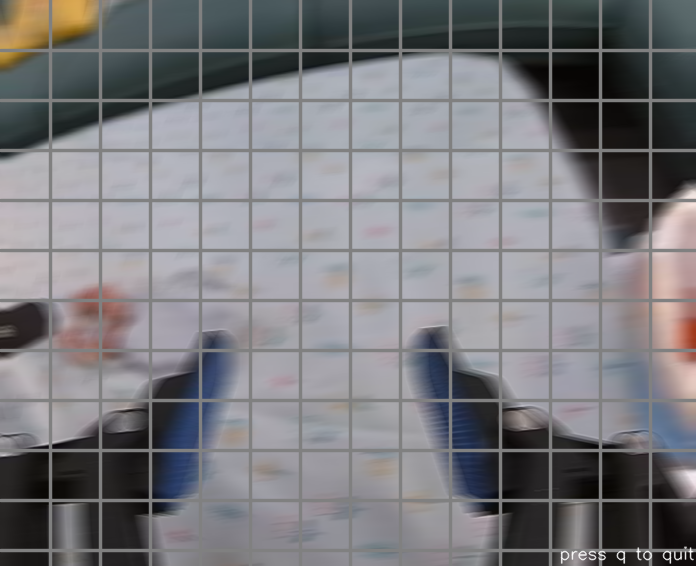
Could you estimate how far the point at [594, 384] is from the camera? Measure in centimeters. 24.1 cm
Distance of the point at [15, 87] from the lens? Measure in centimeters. 79.4 cm
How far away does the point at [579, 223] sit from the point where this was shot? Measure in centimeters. 30.1 cm
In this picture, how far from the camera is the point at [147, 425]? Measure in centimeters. 7.8 cm
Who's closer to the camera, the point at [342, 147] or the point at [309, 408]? the point at [309, 408]
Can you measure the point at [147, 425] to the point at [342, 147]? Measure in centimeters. 34.3 cm
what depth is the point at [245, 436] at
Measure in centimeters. 26.2 cm
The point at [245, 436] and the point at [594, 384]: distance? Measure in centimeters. 23.7 cm
